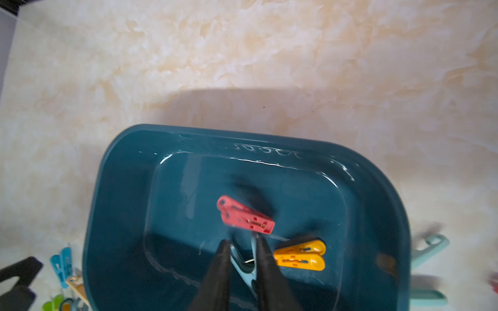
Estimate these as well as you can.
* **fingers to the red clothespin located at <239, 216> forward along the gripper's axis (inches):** 2.5
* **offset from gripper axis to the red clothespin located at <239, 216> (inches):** left by 0.2, then down by 1.6
